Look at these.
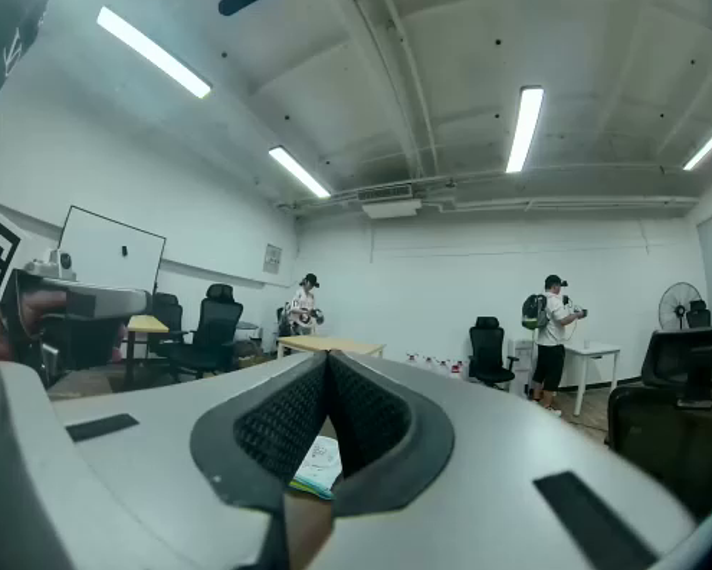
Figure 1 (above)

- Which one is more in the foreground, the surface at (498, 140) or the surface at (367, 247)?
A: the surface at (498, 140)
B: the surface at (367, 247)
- A
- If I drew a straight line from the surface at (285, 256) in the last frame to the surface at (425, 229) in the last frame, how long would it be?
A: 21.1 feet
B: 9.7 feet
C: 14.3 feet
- B
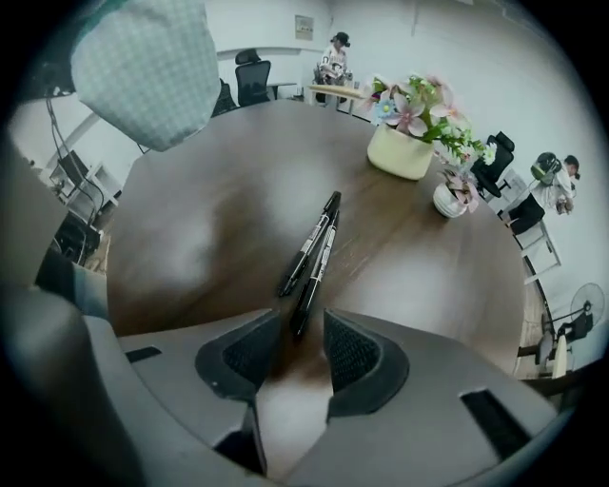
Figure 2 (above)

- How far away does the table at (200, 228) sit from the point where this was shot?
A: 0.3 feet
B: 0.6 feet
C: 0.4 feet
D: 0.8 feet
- B
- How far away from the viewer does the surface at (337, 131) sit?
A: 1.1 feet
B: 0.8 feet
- A
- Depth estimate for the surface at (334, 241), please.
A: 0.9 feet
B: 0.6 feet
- B
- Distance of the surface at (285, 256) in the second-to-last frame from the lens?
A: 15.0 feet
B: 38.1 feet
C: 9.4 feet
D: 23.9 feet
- A
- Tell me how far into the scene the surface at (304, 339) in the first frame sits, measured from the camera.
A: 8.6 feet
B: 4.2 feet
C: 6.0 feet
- A
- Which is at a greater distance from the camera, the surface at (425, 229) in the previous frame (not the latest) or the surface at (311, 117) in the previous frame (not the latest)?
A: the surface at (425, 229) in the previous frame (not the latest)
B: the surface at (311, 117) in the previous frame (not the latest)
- A
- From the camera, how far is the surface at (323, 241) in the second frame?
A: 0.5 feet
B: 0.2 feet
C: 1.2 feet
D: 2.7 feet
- A
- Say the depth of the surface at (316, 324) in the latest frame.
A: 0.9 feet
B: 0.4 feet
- B
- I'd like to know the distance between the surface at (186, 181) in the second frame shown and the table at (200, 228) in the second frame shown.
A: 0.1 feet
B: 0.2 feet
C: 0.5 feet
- C
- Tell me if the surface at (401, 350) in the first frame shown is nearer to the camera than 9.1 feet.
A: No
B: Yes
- A
